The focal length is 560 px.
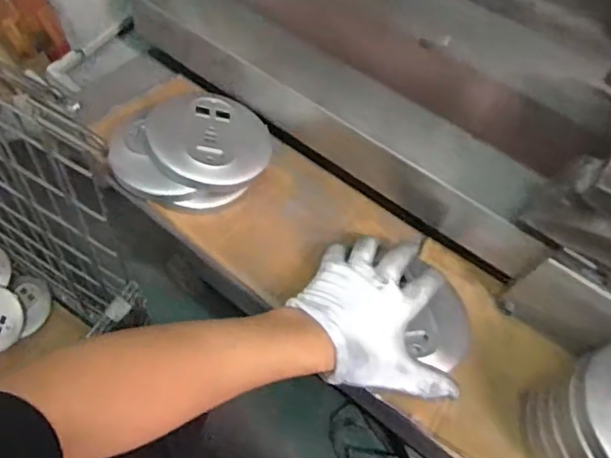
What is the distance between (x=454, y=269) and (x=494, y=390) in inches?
4.81

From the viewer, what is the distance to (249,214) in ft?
1.901

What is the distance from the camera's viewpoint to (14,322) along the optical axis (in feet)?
3.279

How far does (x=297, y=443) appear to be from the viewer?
121.8cm

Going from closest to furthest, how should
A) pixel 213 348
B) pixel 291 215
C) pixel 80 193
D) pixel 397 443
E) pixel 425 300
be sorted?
1. pixel 213 348
2. pixel 425 300
3. pixel 291 215
4. pixel 80 193
5. pixel 397 443

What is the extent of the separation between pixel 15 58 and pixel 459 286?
1.288 meters

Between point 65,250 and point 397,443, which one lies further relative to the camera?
point 397,443

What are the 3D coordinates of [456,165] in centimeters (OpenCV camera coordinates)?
(13.9, -6.1, 55.8)

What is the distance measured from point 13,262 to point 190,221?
685mm

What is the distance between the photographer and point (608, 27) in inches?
33.11

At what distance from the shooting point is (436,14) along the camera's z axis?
64.3 centimetres

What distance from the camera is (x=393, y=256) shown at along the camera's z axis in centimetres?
55.2

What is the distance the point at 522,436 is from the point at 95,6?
0.646 meters

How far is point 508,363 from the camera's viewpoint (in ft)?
1.819

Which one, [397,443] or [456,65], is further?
[397,443]

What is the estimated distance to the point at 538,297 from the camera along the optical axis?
0.553 m

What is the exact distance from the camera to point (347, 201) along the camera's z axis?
62.0 centimetres

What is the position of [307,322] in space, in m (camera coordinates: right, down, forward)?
(-0.001, 0.074, 0.454)

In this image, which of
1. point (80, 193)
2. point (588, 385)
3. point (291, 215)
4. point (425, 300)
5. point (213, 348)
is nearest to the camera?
point (213, 348)

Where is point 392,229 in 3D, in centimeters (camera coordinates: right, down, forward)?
(8.9, -0.1, 62.1)

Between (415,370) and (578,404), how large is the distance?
11.4cm

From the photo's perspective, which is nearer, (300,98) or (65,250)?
(300,98)

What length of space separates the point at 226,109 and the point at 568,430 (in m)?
0.417
